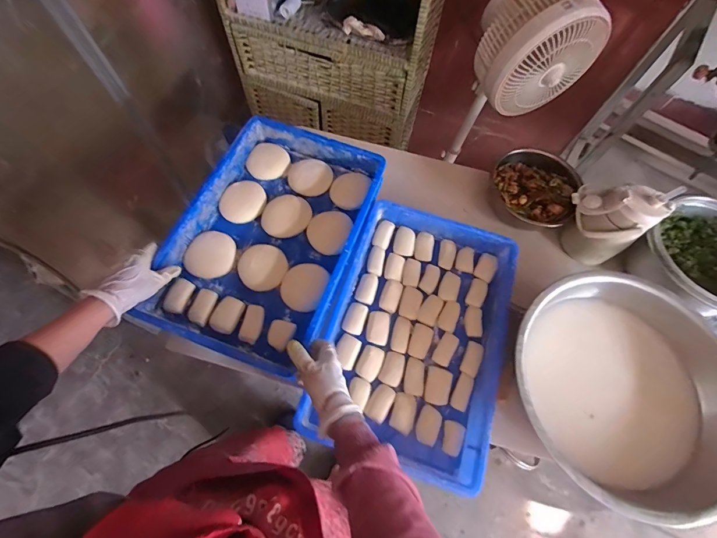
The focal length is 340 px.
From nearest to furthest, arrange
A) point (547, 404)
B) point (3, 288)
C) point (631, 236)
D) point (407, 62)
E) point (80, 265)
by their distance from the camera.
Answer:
point (547, 404) < point (631, 236) < point (407, 62) < point (80, 265) < point (3, 288)

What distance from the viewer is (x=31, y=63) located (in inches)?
28.75

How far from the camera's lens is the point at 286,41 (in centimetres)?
98.4

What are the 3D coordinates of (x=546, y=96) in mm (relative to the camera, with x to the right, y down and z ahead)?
(452, -415, 813)

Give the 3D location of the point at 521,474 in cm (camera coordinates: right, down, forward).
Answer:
(61.4, 77.4, 127.0)

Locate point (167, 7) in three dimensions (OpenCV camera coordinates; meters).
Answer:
(-0.578, -0.794, 1.025)

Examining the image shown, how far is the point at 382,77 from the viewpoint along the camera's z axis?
3.164 feet

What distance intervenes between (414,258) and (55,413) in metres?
1.464

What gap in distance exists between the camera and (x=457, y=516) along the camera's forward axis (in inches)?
46.74

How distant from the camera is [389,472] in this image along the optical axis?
0.371m

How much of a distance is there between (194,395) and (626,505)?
134.2 centimetres

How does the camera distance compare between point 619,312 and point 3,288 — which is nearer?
point 619,312

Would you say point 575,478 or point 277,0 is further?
point 277,0

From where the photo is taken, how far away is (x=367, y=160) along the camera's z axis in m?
0.705

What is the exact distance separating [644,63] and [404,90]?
1.095 metres

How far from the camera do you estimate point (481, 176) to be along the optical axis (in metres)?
0.811

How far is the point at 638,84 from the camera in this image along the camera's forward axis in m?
1.387

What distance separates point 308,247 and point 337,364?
26.1 cm

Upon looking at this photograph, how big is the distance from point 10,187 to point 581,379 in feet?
4.210

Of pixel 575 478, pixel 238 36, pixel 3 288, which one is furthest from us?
pixel 3 288

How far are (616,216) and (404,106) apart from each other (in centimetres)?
64.9

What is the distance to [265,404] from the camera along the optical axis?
4.366ft

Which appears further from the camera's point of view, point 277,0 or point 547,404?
point 277,0
